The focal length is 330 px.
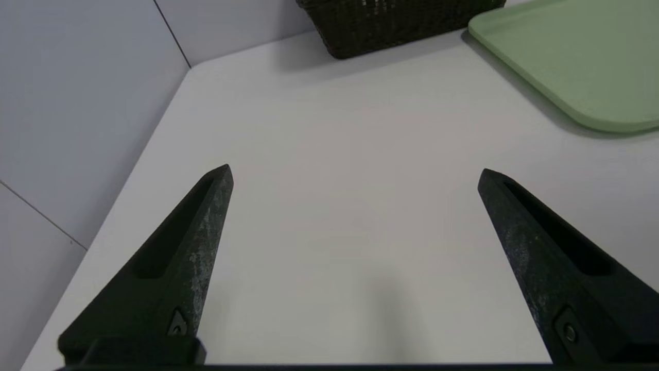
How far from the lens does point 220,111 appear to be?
43.1 cm

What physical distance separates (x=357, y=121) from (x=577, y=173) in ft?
0.62

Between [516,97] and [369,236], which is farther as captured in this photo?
[516,97]

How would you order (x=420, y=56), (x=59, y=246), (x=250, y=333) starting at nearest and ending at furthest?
(x=250, y=333)
(x=59, y=246)
(x=420, y=56)

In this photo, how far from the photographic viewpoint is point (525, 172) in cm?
23.8

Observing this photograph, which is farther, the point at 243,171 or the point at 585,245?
the point at 243,171

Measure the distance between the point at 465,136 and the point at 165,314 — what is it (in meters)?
0.27

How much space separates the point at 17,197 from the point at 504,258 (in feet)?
1.17

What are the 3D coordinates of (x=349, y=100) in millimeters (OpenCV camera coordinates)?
(23, -97, 369)

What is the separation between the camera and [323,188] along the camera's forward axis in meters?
0.28

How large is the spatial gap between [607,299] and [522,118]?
252 mm

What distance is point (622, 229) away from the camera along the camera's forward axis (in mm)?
191

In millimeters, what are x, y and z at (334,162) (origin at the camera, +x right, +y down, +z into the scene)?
(5, -22, 299)

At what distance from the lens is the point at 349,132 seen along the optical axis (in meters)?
0.33

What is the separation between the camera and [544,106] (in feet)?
0.93

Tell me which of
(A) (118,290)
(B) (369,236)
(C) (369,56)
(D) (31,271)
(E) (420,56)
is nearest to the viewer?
(A) (118,290)

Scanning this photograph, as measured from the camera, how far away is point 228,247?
0.25 meters

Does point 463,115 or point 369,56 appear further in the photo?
point 369,56

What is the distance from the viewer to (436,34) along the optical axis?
437mm

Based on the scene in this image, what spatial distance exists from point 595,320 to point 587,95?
0.28 meters

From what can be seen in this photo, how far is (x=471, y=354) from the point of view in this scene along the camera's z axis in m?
0.16

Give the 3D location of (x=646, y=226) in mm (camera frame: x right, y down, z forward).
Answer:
(182, 22, 188)

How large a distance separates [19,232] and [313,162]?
239 millimetres
